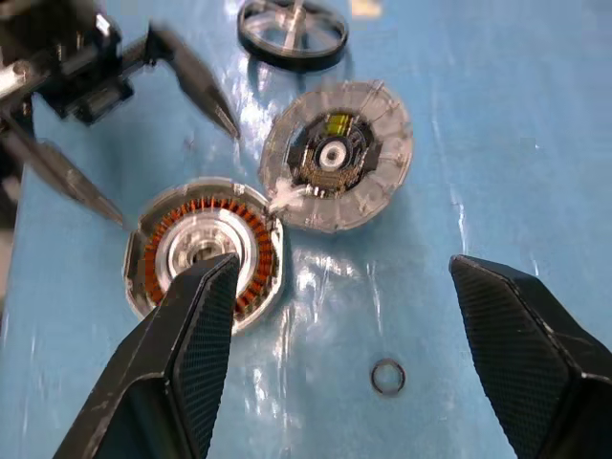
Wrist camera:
<question>Depth check: which is nearer the camera, the black spoked rotor at pixel x=292, y=32 or pixel x=309, y=415?</question>
<answer>pixel x=309, y=415</answer>
<question>Depth-wise, which is further back, pixel x=43, y=19 or pixel x=337, y=339?</question>
<answer>pixel x=337, y=339</answer>
<question>Please report the distance between the lens and pixel x=45, y=176. [inches] Round it.</question>
<answer>7 inches</answer>
<question>Distance from camera to pixel x=405, y=259: does it exceed 4.9 inches? Reply YES or NO.</question>
<answer>YES</answer>
